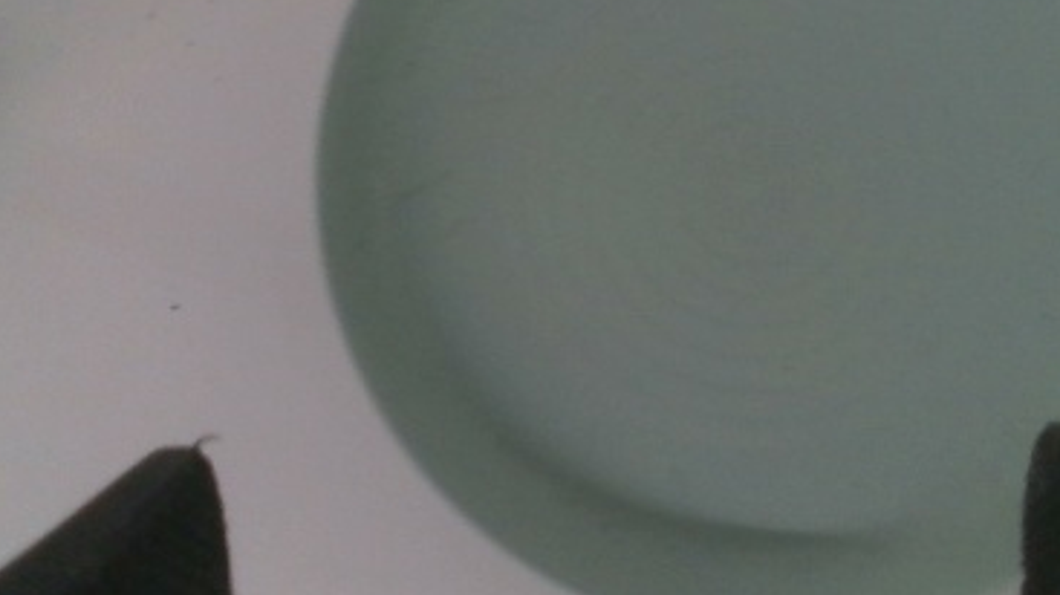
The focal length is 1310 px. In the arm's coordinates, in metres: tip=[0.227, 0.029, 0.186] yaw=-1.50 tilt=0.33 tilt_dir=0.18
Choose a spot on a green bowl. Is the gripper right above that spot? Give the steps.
Green bowl: at (778, 142)
Going straight down, the gripper lands at: (637, 308)
Gap right in the picture ≈ 0.032 m
Gap up in the picture ≈ 0.035 m
Picture right, in the arm's axes = (cos(yaw), sin(yaw)) = (cos(-1.50), sin(-1.50)) = (0.071, -0.997)
Picture up, in the arm's axes = (-sin(yaw), cos(yaw)) = (0.997, 0.071)
Move = gap right × picture right + gap up × picture up = 0.032 × (0.071, -0.997) + 0.035 × (0.997, 0.071) = (0.037, -0.029) m
New position = tip + move = (0.227, 0.029) + (0.037, -0.029) = (0.264, 0.000) m
Length of the move = √(0.037² + (-0.029)²) = 0.047 m
Lined up (within 0.02 m)? 0.047 ≥ 0.02, so no
